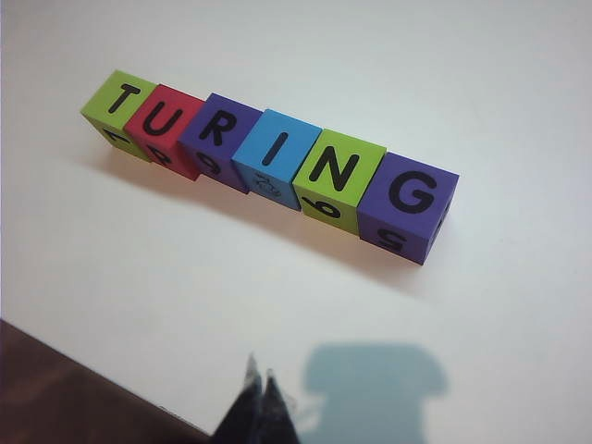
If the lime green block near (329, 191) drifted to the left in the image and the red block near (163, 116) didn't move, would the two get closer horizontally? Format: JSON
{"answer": "yes"}
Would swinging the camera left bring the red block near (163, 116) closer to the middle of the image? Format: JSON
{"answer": "yes"}
